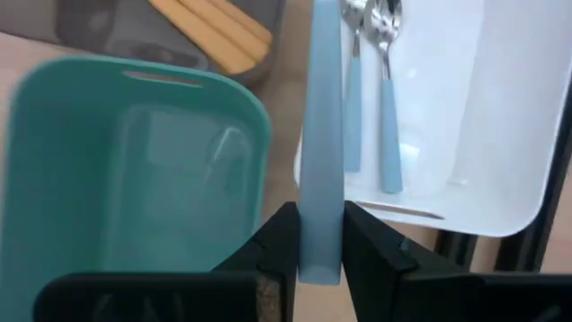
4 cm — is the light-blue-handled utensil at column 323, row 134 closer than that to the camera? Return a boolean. false
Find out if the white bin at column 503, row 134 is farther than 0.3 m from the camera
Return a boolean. false
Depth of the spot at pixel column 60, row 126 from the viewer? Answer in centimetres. 18.8 cm
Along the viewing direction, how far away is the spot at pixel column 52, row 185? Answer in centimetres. 19.0 cm
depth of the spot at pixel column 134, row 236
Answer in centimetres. 24.4 cm
